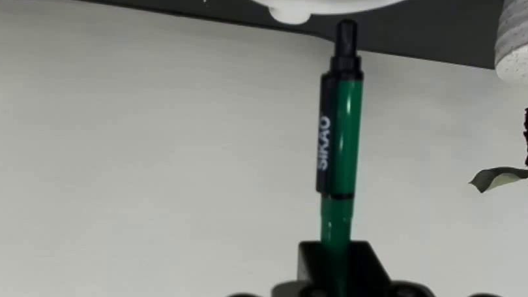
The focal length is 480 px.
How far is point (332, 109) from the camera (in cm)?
14.3
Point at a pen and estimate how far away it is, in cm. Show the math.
Pixel: (339, 147)
Endpoints: (317, 160), (357, 162)
Apparent span = sqrt((357 - 317)^2 + (162 - 160)^2) = 40 px
Real span ≈ 1.2 cm
Depth = focal length * real span / apparent span = 480 * 1.2 / 40 = 14.4 cm
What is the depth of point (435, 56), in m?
0.417
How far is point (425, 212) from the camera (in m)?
0.526
